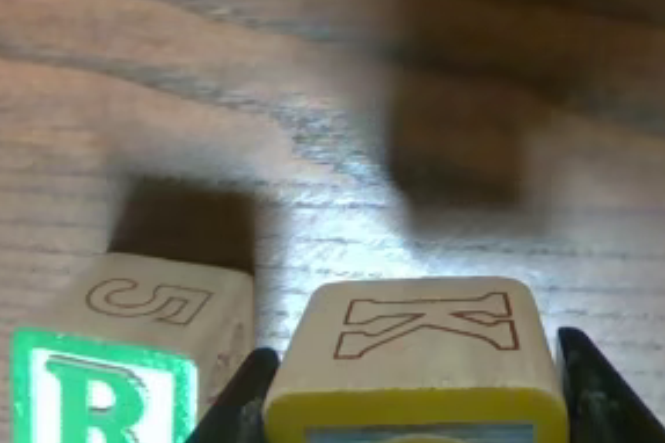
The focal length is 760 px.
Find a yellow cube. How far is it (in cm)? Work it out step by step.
Position in the image: (415, 414)
Endpoints: (265, 416), (566, 416)
Apparent size = 566 - 265 = 301 px
Physical size ≈ 3.1 cm
Depth = focal length × physical size / apparent size = 760 × 3.1 / 301 = 7.8 cm
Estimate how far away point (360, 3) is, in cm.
12.6
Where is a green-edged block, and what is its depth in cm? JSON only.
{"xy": [103, 393], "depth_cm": 11.5}
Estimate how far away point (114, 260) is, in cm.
13.9
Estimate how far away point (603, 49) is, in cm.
12.3
